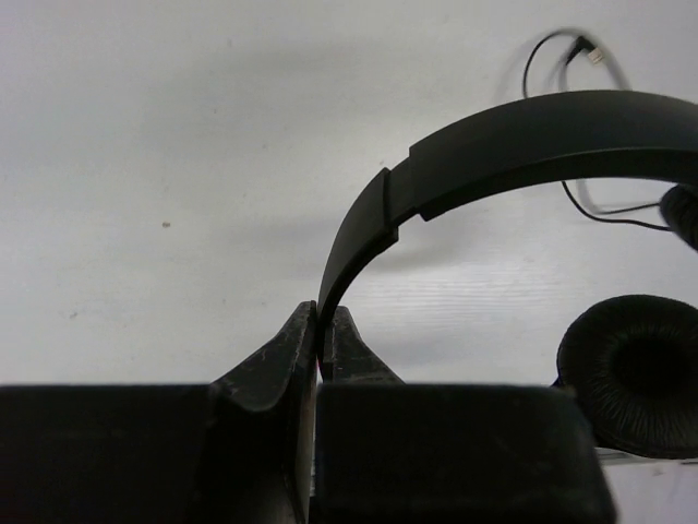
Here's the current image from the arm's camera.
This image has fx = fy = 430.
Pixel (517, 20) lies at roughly 32.5 cm from the camera.
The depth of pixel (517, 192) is 35.0 cm.
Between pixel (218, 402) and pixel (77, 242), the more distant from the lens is pixel (77, 242).
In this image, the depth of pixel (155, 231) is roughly 36.0 cm.
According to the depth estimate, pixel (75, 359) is 38.3 cm from the camera.
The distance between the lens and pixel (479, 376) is 38.1 cm.
